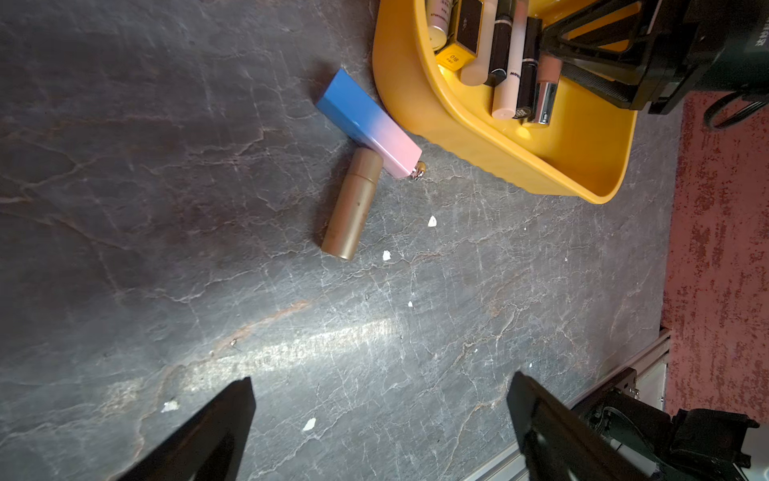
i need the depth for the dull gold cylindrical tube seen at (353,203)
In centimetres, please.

16

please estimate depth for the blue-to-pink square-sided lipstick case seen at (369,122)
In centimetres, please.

16

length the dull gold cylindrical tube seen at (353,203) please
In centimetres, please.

6

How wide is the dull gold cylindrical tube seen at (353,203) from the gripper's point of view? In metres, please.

0.02

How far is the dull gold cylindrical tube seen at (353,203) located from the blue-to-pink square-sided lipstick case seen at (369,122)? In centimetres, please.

5

